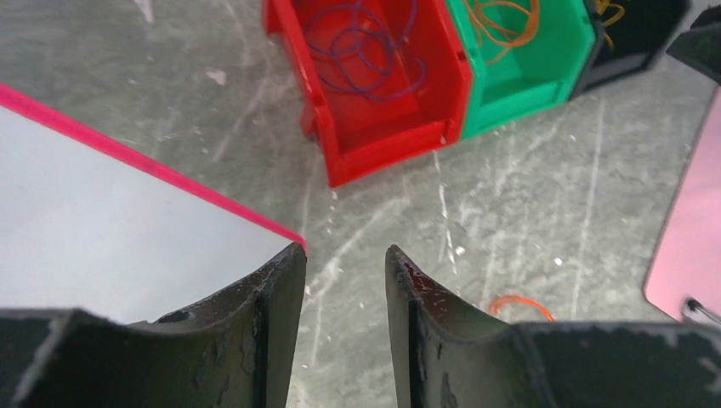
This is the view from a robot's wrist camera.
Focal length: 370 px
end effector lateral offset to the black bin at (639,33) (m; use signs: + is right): 0.28
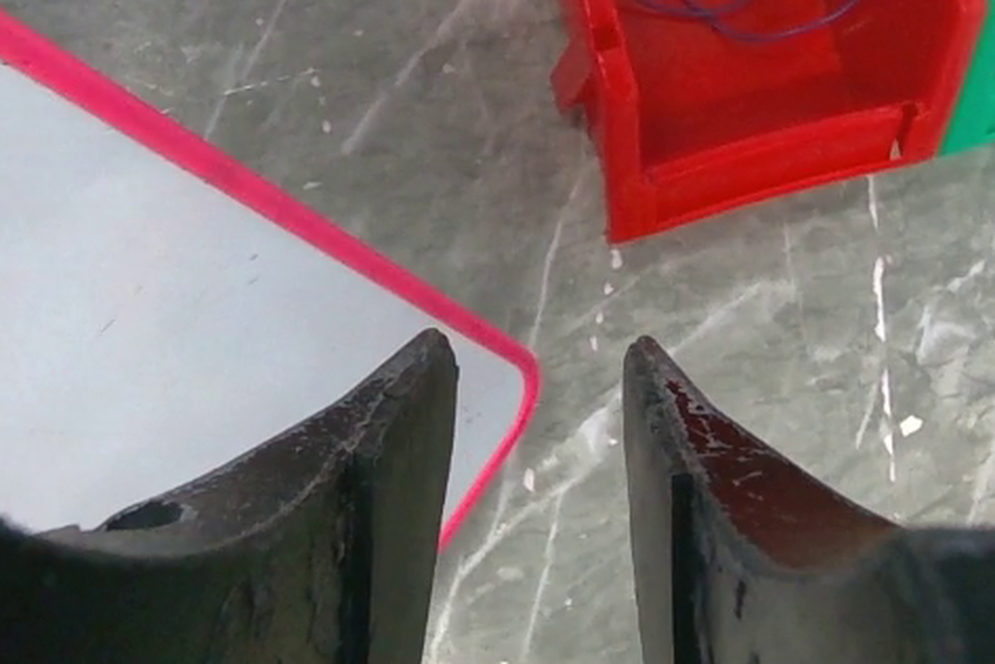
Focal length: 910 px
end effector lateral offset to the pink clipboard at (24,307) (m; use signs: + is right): -0.08
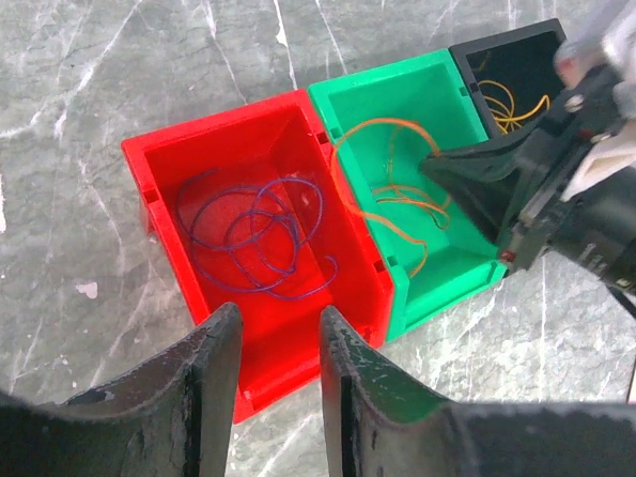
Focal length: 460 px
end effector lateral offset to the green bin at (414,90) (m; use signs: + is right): 0.09
